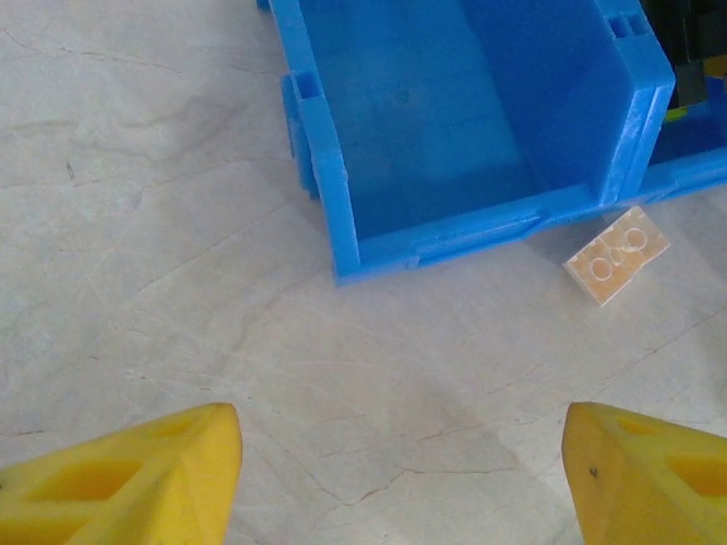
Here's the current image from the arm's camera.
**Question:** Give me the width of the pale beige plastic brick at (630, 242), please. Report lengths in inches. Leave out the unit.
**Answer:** 1.2

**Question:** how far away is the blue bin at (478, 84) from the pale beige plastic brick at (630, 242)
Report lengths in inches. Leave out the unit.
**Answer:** 5.5

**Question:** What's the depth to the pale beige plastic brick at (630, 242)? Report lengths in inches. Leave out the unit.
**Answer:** 11.7

